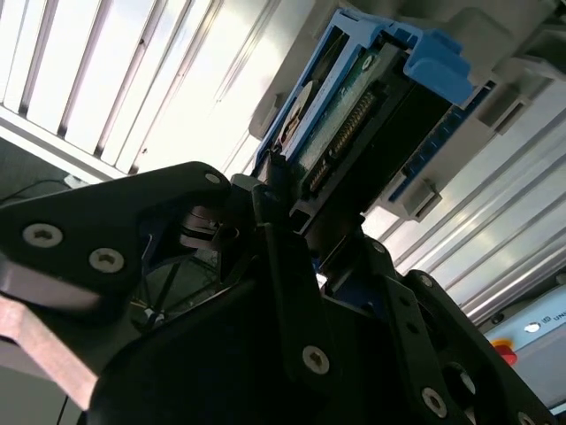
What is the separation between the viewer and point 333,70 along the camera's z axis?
0.489 ft

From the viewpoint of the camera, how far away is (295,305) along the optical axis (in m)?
0.07

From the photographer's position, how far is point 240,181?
125mm

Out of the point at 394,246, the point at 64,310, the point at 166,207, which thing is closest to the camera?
the point at 64,310

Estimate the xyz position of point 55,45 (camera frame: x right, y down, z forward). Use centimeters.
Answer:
(-20.8, -15.2, 31.9)

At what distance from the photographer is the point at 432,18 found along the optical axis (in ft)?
0.94

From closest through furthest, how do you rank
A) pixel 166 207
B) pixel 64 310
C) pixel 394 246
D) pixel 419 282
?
pixel 64 310
pixel 166 207
pixel 419 282
pixel 394 246

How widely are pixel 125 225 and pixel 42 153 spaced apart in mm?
377

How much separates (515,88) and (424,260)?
8.30 inches

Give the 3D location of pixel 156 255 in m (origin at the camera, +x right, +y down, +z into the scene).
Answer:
(-0.035, 0.013, 0.098)

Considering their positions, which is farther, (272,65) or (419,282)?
(272,65)

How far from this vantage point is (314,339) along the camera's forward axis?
0.07m

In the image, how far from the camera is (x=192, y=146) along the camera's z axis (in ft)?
1.20

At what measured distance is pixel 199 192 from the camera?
0.328 ft

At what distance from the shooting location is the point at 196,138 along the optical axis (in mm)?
361

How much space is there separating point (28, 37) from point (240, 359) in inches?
15.11

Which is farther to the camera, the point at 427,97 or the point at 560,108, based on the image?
the point at 560,108

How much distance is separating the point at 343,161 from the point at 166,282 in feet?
4.51

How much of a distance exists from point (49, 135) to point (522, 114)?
1.559 ft

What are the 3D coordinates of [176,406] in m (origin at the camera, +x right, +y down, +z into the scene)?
(-0.016, 0.031, 0.054)

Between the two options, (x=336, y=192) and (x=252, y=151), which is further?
(x=252, y=151)

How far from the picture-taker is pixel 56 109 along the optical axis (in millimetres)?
351

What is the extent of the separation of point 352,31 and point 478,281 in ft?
1.32
